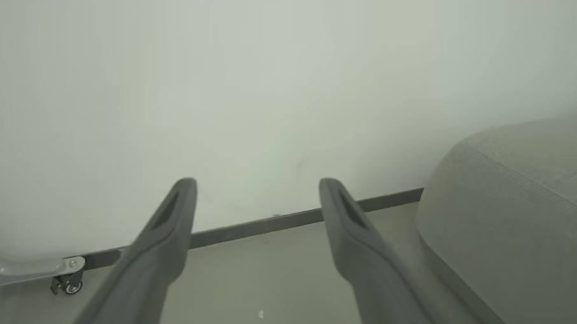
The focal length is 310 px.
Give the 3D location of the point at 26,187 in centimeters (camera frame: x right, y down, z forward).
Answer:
(-52.9, 5.4, 58.6)

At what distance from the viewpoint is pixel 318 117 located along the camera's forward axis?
2.354 ft

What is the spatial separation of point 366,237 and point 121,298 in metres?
0.06

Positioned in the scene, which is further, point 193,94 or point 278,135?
point 278,135

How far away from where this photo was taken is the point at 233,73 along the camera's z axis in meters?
0.61

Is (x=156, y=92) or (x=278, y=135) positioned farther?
(x=278, y=135)

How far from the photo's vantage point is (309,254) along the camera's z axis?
0.78 metres

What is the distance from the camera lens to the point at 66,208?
633mm

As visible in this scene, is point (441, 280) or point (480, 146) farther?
point (441, 280)

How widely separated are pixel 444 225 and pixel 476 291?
0.12m

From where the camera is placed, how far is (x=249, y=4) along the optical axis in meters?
0.56

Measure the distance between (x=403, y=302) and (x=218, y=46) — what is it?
589mm

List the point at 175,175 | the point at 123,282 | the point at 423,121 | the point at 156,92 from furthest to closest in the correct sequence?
the point at 423,121 → the point at 175,175 → the point at 156,92 → the point at 123,282

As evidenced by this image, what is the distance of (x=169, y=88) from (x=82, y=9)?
193 millimetres

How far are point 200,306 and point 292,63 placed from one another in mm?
538

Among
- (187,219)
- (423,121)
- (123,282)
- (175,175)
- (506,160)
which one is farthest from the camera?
(423,121)

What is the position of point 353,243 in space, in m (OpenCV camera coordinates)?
(0.016, 0.020, 0.082)

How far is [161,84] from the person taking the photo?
57.7cm

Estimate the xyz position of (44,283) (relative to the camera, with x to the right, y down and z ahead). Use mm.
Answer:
(-558, 280, 676)

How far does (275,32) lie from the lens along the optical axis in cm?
59.5

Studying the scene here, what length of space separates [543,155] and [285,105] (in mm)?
446

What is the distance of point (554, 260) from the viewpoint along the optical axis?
1.397ft

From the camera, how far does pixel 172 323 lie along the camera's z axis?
0.61 meters
